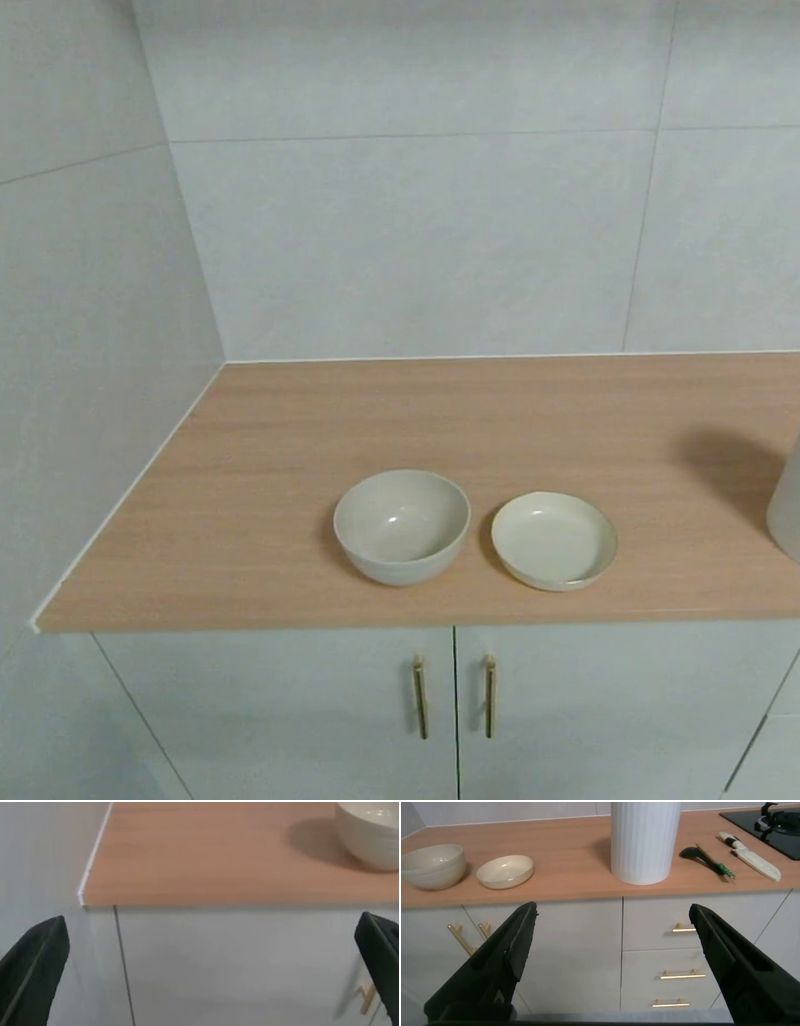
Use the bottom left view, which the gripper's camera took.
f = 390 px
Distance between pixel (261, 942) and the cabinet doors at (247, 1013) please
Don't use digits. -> Thirteen centimetres
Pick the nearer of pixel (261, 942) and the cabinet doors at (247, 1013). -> Pixel (261, 942)
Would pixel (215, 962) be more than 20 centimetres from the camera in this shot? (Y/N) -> Y
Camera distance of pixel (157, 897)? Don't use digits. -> Forty-one centimetres
